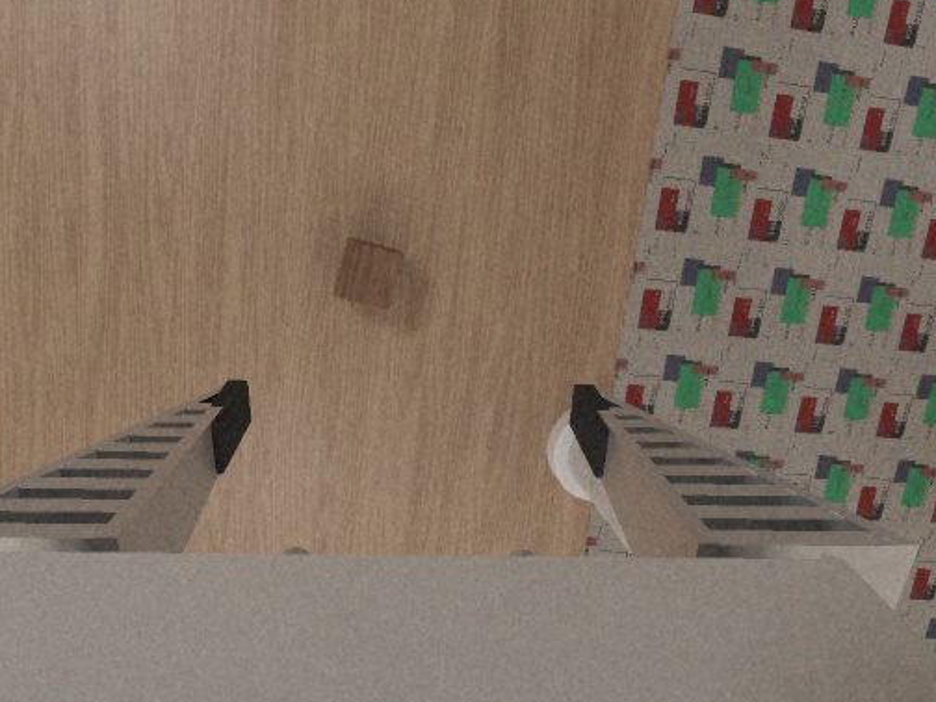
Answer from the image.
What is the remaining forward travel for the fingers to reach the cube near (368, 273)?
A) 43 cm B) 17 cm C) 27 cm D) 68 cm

C

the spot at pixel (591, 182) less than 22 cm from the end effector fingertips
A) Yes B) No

B

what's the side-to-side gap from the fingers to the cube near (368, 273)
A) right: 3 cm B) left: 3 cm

B

